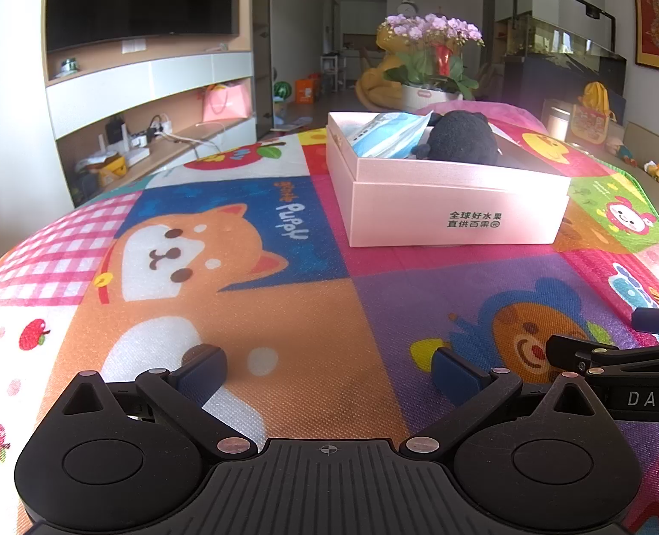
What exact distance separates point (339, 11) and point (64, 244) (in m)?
6.093

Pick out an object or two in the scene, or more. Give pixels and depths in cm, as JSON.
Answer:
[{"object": "cartoon play mat", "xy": [284, 318], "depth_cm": 18.0}, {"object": "black plush toy", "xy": [460, 138], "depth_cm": 27.1}, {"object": "pink open box", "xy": [455, 206], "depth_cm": 21.9}, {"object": "blue-and-white packet", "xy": [387, 134], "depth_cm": 26.6}]

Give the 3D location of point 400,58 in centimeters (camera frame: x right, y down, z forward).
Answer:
(27.7, -81.6, 104.0)

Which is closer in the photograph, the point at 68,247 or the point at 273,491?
the point at 273,491

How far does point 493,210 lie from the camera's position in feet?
0.733

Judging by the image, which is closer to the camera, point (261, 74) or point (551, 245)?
point (551, 245)

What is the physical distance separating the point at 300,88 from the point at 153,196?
4031 mm

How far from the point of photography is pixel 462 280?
0.678 feet

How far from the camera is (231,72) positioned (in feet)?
5.668

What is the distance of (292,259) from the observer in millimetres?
225

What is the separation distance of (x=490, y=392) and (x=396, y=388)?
0.068 m

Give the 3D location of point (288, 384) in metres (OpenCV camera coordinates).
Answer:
(-0.019, 0.055, 0.144)

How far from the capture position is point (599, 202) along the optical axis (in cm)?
37.3

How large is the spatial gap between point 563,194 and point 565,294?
90 millimetres

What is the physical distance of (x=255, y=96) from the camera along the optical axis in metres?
2.160

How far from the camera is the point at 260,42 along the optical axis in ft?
6.577

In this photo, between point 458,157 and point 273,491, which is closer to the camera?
point 273,491

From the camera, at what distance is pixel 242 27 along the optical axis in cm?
175.6
